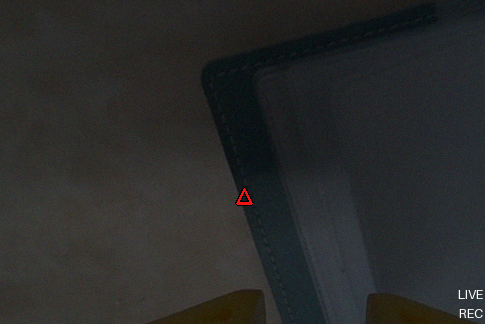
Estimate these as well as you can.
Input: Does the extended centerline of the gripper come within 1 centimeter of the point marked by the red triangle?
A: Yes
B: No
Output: B: No
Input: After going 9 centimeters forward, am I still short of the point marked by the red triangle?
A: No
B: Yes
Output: A: No
